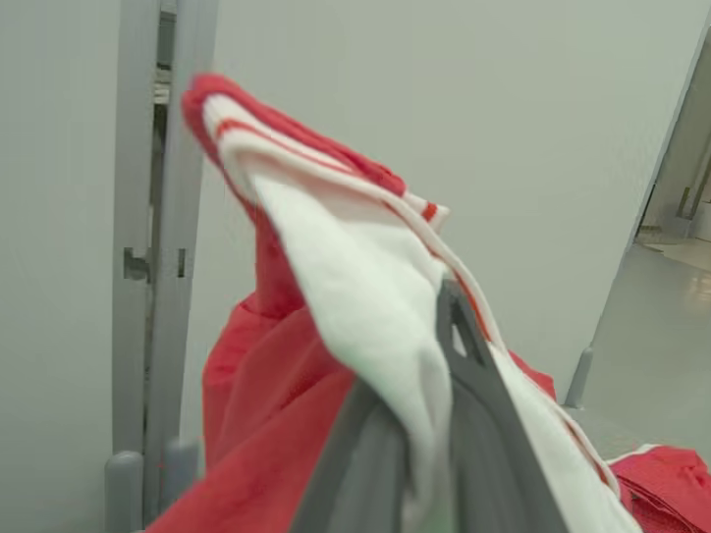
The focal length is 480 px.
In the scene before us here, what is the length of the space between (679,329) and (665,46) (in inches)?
69.24

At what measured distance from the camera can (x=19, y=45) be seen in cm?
43.7

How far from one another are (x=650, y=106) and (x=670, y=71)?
0.084 m

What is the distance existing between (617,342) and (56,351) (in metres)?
2.010

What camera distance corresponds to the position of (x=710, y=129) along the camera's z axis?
4.040 m

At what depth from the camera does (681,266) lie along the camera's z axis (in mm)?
3355

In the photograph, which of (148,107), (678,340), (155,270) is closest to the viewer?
(148,107)

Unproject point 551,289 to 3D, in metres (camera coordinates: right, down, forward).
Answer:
(0.414, 0.047, 0.967)

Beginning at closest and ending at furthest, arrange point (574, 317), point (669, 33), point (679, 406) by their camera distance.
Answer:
point (669, 33), point (574, 317), point (679, 406)

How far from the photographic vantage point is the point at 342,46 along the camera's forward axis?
1.886 ft

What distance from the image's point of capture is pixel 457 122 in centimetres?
69.7

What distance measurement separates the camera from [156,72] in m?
0.501

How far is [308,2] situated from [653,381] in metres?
1.734

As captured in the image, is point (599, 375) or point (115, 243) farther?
point (599, 375)

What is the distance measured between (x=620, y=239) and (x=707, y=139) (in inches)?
166.59

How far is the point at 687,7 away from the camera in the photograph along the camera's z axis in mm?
870

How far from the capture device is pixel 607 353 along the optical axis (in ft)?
5.910

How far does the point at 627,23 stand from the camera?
0.798 metres

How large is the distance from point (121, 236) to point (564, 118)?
70.7 cm

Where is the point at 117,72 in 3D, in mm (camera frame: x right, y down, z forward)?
(-226, -186, 479)

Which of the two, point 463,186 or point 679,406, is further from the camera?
point 679,406

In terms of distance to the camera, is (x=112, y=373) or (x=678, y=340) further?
(x=678, y=340)

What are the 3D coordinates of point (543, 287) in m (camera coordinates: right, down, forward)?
(0.390, 0.042, 0.950)
